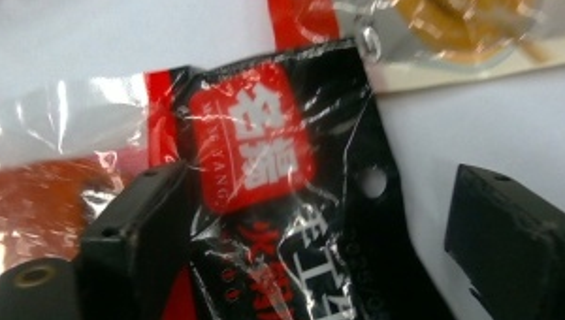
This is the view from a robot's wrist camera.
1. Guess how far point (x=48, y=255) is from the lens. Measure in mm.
91 mm
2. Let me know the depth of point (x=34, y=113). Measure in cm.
13.0 cm
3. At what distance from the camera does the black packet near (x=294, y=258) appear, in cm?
9.6 cm
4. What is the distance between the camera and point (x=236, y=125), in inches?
4.6 in
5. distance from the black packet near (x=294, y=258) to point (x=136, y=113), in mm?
67 mm
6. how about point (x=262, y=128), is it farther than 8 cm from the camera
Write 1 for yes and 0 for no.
1
